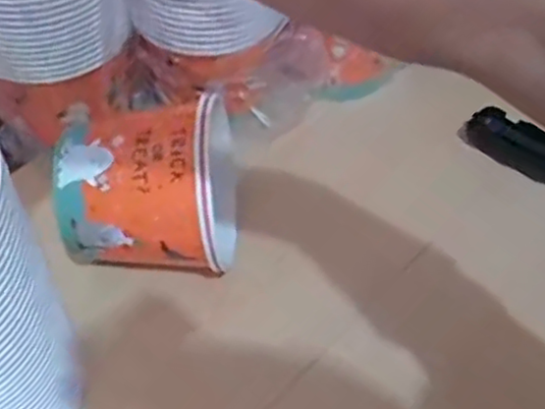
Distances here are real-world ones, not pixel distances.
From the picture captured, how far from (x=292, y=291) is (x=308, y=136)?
1.123ft

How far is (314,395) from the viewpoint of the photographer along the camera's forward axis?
2.075 feet

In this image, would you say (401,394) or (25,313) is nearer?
(25,313)

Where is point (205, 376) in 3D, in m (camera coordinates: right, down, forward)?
(-0.062, 0.158, 0.632)

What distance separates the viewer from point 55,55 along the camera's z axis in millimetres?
633

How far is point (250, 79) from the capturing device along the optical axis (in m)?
0.723

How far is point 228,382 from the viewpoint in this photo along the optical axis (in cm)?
63.1

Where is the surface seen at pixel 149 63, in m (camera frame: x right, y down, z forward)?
(-0.132, -0.151, 0.732)

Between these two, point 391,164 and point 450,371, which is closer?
point 450,371

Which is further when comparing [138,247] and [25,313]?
[138,247]

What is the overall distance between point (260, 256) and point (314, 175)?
31.0cm

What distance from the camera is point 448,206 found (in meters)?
0.946

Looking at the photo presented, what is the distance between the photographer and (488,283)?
966 millimetres

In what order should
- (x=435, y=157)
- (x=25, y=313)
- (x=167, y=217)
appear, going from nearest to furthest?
(x=25, y=313)
(x=167, y=217)
(x=435, y=157)

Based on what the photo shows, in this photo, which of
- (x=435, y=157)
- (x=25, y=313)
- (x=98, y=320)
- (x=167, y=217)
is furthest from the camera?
(x=435, y=157)

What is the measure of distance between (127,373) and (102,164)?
7.56 inches

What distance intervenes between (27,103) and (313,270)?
34.2 centimetres

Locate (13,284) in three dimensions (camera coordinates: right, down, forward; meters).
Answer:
(-0.186, 0.058, 0.483)

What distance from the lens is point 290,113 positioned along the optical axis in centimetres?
77.0

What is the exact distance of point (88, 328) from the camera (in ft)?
2.117

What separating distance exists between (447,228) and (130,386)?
518 mm

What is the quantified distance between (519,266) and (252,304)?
445 mm

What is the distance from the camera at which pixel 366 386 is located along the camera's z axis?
0.634 m
